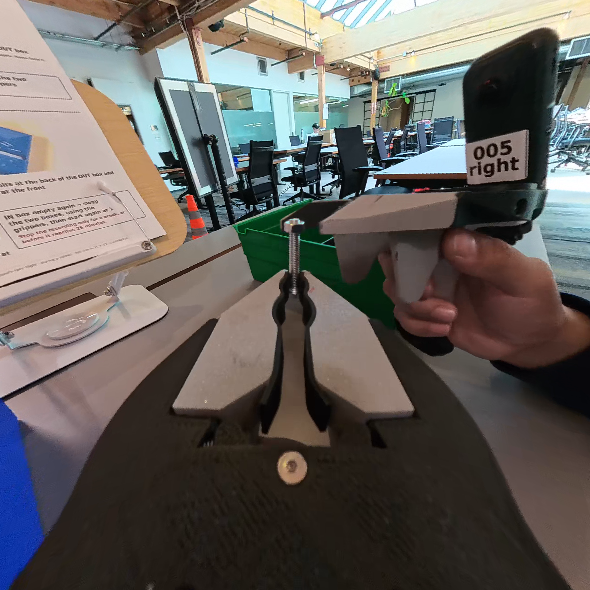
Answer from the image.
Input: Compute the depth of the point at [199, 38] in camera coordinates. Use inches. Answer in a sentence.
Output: The depth of the point at [199, 38] is 183.2 in.
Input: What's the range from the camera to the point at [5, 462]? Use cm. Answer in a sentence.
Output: The depth of the point at [5, 462] is 17.5 cm.
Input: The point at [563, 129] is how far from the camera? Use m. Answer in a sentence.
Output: The point at [563, 129] sits 4.428 m from the camera.
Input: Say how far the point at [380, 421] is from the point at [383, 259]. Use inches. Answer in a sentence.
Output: From the point at [380, 421] to the point at [383, 259] it is 6.0 in.
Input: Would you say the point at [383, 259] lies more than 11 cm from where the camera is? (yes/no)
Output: Yes.
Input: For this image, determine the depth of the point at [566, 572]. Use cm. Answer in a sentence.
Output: The point at [566, 572] appears at a camera distance of 13.5 cm.
